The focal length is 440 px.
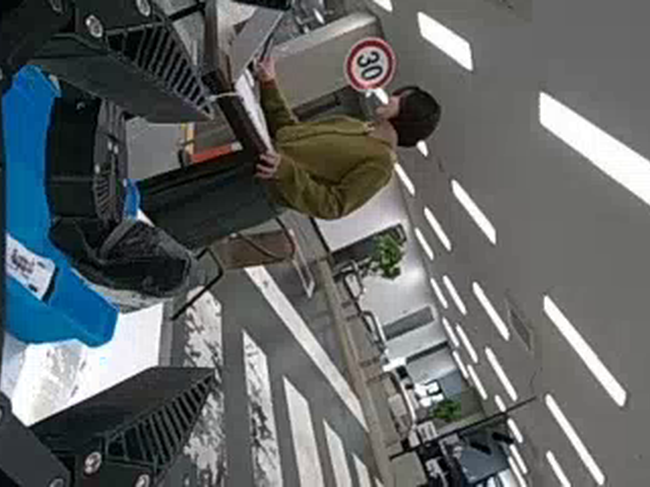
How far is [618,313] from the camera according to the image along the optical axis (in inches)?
128.05

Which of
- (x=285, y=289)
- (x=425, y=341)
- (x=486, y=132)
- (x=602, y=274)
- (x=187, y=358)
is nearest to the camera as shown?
(x=187, y=358)

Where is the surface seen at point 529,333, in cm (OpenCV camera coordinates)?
(275.0, 121.9, 565.8)

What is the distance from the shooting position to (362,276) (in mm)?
9233

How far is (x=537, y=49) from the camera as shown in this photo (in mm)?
2995

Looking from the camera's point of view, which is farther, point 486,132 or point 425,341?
point 425,341

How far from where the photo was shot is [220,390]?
2.671 meters

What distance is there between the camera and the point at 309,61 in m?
6.672

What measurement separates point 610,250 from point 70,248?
355.3 centimetres

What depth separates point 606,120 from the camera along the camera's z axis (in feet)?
8.322

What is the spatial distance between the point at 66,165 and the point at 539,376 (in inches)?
268.25

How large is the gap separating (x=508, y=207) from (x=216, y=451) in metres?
3.780

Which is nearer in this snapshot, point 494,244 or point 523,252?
point 523,252

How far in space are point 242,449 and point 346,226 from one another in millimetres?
6995

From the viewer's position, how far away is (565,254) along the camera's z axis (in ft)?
12.343

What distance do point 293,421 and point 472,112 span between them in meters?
3.575

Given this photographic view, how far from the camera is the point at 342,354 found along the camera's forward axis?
24.406 feet

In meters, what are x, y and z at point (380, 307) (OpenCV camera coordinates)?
(1.207, 1.355, 9.288)

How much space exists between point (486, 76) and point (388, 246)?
544.1 cm

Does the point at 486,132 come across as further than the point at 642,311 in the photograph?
Yes

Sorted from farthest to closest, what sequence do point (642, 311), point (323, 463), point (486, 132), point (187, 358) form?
point (486, 132), point (323, 463), point (642, 311), point (187, 358)

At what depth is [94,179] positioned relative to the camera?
10.85 inches

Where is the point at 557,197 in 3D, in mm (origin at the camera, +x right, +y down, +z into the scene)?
(1968, -388, 3522)
